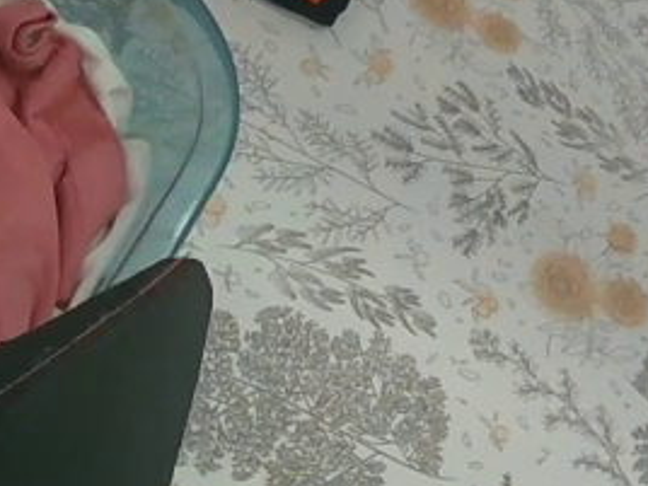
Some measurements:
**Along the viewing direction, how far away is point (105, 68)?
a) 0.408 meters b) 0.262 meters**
a

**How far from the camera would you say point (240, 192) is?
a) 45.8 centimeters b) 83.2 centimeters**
a

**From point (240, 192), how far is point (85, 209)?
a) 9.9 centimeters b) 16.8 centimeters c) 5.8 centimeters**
a

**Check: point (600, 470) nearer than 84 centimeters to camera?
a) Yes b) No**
a

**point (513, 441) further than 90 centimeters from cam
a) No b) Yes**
a

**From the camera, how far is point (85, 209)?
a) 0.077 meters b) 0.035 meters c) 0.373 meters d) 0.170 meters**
c

